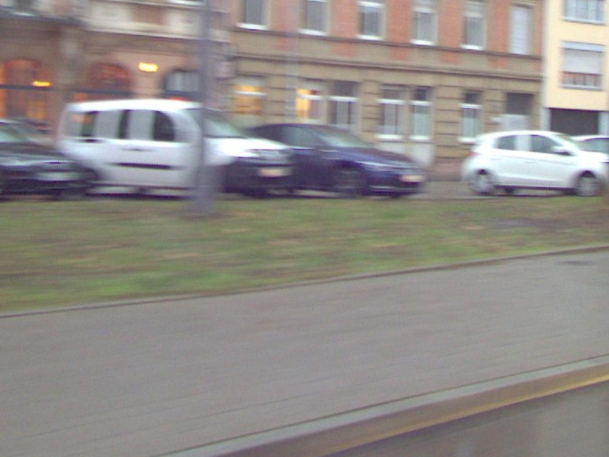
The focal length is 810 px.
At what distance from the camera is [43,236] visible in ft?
29.4

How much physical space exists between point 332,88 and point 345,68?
526 centimetres

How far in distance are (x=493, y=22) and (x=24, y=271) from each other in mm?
27419

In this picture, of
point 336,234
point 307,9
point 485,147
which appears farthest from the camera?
point 307,9

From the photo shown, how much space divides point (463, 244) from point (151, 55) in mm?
18169

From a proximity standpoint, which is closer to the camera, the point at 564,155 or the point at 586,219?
the point at 586,219

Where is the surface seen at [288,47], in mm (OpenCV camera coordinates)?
(-545, -6120, 28056)

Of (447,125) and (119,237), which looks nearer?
(119,237)

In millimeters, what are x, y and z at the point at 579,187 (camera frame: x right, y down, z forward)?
(5996, -882, 17731)

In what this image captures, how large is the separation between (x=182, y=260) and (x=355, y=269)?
1757 millimetres

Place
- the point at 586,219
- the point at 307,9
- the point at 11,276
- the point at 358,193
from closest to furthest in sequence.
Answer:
1. the point at 11,276
2. the point at 586,219
3. the point at 358,193
4. the point at 307,9

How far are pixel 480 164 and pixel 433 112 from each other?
12.6m

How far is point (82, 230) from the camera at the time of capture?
9433 millimetres

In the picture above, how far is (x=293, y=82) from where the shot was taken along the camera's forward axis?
1095 inches

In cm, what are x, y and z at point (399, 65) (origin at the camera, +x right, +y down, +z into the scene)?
(356, -583, 2996)

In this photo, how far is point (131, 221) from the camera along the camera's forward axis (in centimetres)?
1040

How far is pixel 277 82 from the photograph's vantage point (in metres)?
28.0

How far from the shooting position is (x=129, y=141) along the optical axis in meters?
14.4

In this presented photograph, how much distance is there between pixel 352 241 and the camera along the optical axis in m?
9.97

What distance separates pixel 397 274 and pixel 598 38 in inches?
1154

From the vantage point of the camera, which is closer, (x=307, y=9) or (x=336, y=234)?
(x=336, y=234)

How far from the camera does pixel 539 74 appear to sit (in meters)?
32.7

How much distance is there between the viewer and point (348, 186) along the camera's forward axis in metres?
14.7
